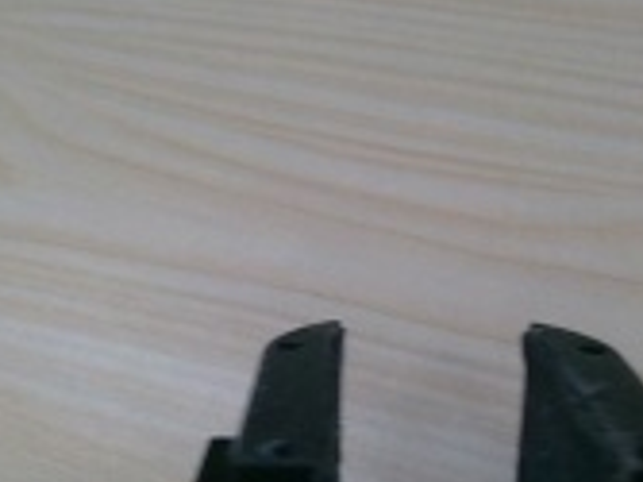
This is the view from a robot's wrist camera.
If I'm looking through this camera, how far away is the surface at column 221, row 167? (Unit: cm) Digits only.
19.1
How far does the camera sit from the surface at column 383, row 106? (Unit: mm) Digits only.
198
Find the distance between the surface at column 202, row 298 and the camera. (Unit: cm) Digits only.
16.7
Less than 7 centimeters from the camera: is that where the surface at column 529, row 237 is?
no
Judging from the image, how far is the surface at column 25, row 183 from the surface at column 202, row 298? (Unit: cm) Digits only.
5.8
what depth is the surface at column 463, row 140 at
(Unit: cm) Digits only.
18.7
